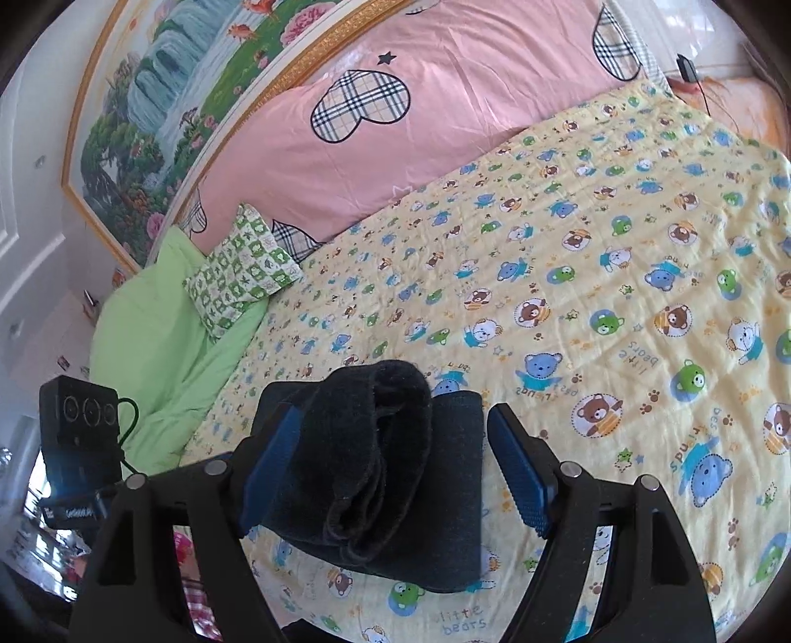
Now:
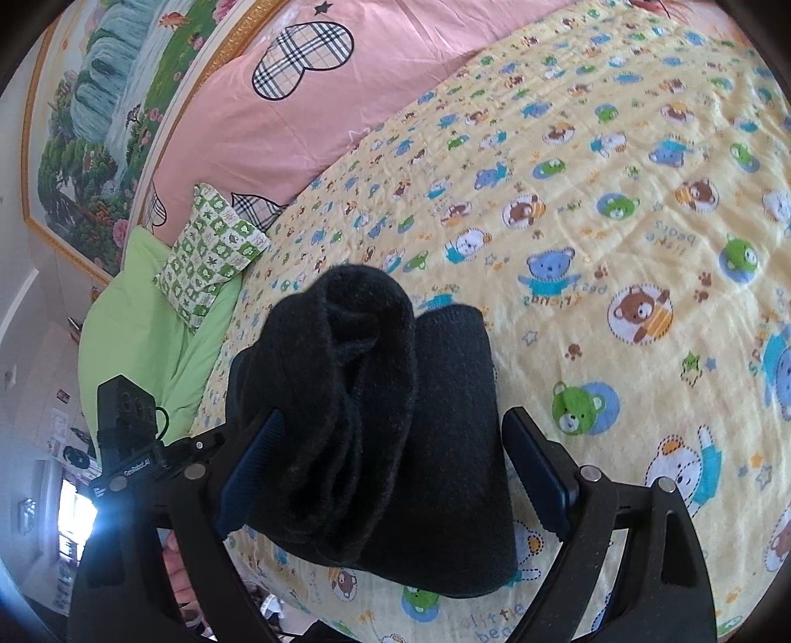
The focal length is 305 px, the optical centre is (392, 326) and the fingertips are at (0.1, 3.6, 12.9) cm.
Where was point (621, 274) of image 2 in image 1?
[591, 383]
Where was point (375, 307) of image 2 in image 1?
[404, 385]
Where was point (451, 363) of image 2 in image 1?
[454, 434]
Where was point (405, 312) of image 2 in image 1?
[425, 395]
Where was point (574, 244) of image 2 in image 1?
[563, 350]
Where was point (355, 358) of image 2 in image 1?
[384, 416]
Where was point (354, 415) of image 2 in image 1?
[382, 459]
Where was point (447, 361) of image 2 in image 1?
[451, 433]
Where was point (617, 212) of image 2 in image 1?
[604, 328]
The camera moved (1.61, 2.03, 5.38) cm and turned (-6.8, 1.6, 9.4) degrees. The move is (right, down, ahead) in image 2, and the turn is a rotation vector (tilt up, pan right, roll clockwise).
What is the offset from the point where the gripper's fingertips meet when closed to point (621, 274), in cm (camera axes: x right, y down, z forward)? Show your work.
Match in image 1: (591, 383)
Lens distortion: too large to triangulate
Depth by eye ≈ 11.3 cm
Right of the camera ≈ 10.9 cm
Down from the camera ≈ -2.5 cm
From the fingertips = (right, down, depth) - fingertips = (10.9, -2.5, 11.3) - (0.1, 3.6, 12.9) = (10.8, -6.1, -1.6) cm
Between the fingers? no
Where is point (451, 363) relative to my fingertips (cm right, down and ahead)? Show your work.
Match in image 1: (454, 434)
Lens distortion: too large to triangulate
Depth by eye ≈ 11.4 cm
Right of the camera = (x - centre x) * depth / focal length = (451 - 392) * 11.4 / 305 = 2.2 cm
Down from the camera = (y - centre y) * depth / focal length = (363 - 326) * 11.4 / 305 = 1.4 cm
From the fingertips = (right, down, depth) - fingertips = (2.2, 1.4, 11.4) - (0.1, 3.6, 12.9) = (2.1, -2.2, -1.5) cm
Between the fingers? no
